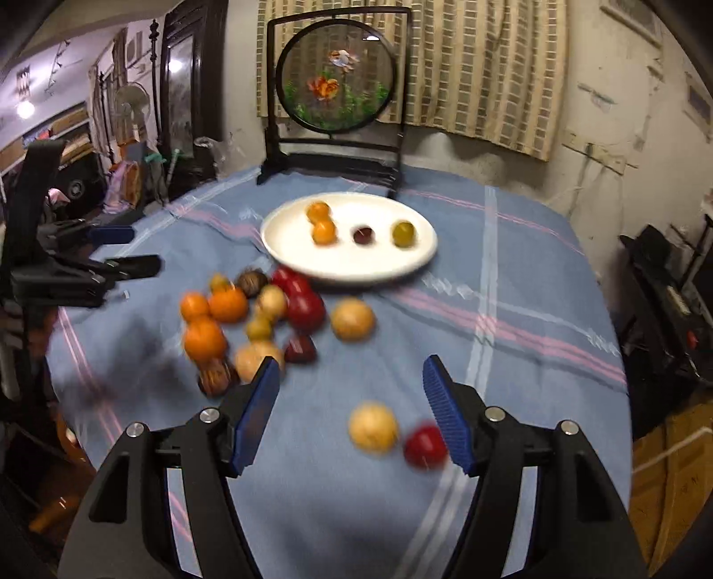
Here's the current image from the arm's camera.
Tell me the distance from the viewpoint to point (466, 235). 43.5cm
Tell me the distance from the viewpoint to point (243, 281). 31.5cm
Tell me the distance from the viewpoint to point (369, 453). 18.8cm
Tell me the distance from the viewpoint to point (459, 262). 37.8cm
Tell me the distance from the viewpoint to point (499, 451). 5.6cm
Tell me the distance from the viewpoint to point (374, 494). 16.2cm
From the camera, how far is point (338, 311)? 27.7cm
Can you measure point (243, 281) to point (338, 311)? 12.7cm
